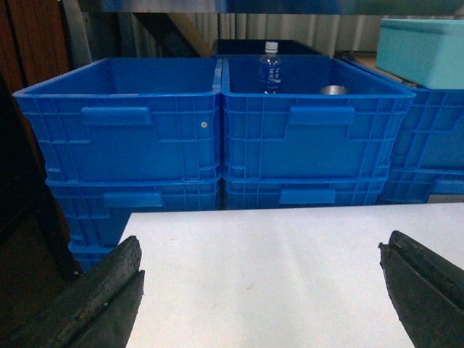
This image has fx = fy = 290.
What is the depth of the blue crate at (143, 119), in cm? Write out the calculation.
Physical size ≈ 29.5 cm
Edge pixels: (28, 119), (219, 119)
Size in pixels = 219 − 28 = 191 px
Depth = focal length × physical size ÷ size in pixels = 290 × 29.5 ÷ 191 = 44.8 cm
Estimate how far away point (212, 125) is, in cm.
47.5
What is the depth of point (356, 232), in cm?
49.3
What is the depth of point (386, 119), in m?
0.486
